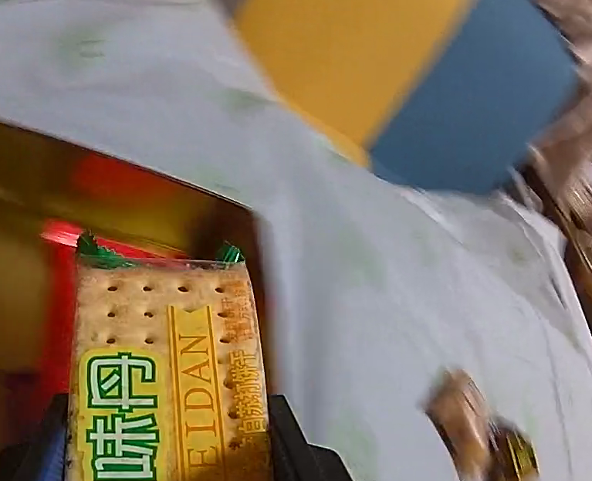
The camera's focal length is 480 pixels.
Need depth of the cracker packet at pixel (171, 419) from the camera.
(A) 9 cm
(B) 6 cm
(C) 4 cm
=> A
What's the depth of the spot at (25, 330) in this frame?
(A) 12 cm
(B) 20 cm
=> B
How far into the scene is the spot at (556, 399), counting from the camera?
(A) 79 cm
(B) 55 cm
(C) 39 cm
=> B
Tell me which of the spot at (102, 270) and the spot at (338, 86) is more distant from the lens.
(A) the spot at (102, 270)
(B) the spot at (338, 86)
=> B
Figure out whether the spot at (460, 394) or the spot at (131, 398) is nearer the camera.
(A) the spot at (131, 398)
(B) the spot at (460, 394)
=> A
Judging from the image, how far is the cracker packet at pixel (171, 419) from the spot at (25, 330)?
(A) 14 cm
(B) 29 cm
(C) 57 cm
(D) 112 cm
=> A
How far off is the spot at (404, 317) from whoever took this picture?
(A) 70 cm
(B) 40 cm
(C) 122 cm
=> B
